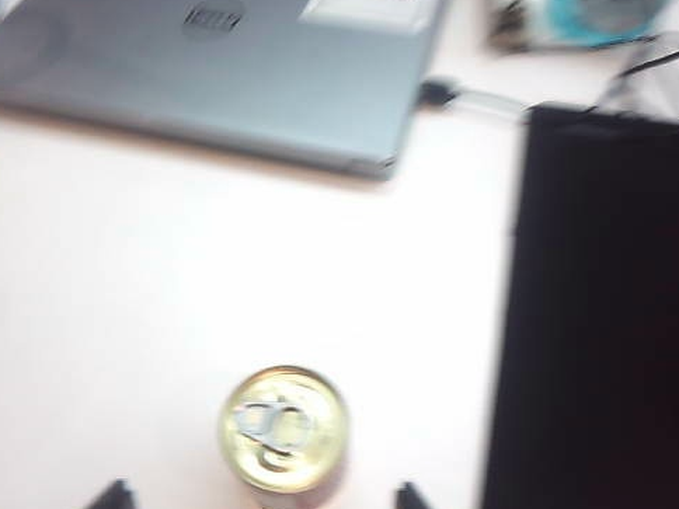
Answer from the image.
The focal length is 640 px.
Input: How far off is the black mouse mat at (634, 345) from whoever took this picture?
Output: I'd say 31.4 centimetres.
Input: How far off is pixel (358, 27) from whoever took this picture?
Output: I'd say 46.2 centimetres.
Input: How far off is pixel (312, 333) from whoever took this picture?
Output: I'd say 33.1 centimetres.
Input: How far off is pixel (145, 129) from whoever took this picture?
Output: I'd say 41.5 centimetres.
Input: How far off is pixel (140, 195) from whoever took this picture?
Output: I'd say 39.8 centimetres.
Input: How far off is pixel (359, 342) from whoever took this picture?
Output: I'd say 32.6 centimetres.
